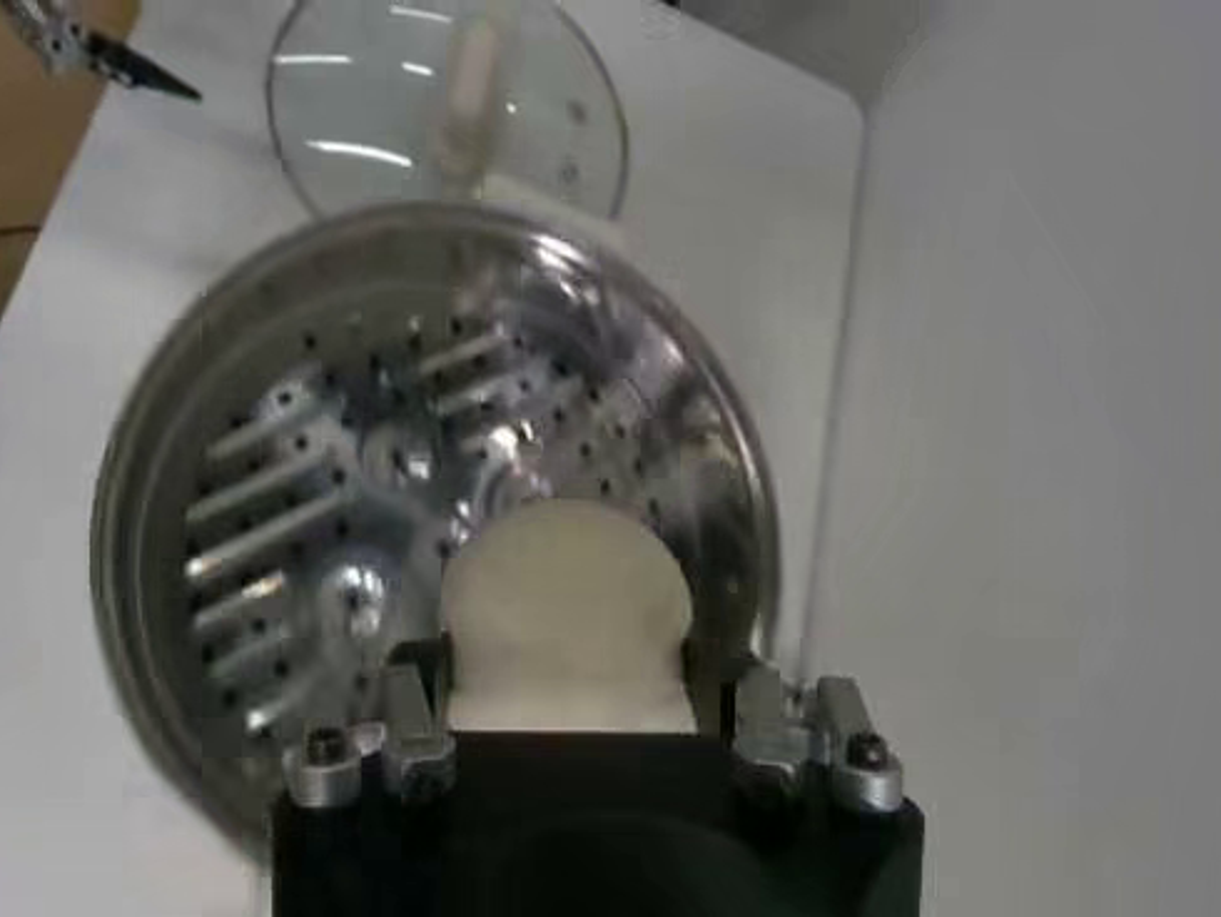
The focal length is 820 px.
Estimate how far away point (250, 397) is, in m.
0.39
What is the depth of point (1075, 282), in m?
0.49
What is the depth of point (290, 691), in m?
0.37
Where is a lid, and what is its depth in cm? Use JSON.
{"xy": [447, 100], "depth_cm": 56.3}
